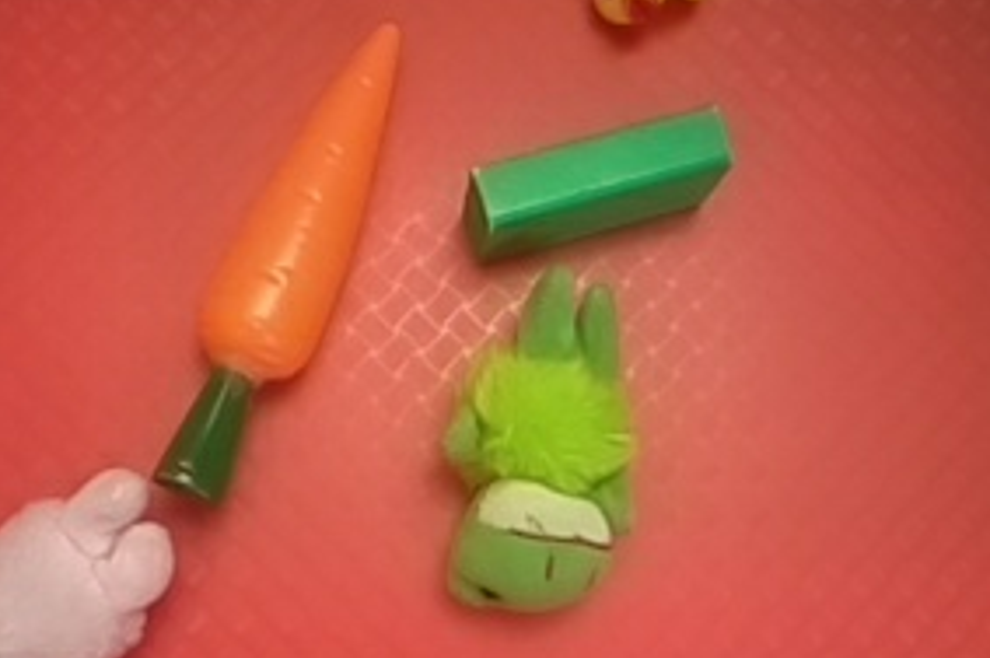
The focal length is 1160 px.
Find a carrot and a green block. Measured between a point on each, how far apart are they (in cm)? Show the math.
Carrot: at (306, 246), depth ≈ 28.5 cm
Green block: at (596, 180), depth ≈ 28.5 cm
Difference across the image ≈ 7.4 cm
Depth difference = 28.5 − 28.5 = 0.0 cm
Distance = √(difference across the image² + depth difference²) = √(7.4² + 0.0²) = 7.4 cm
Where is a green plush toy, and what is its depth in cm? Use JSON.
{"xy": [543, 470], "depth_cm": 27.6}
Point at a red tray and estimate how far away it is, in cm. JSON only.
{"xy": [911, 656], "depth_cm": 29.9}
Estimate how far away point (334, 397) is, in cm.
30.0
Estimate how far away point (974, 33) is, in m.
0.313
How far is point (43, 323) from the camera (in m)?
0.302
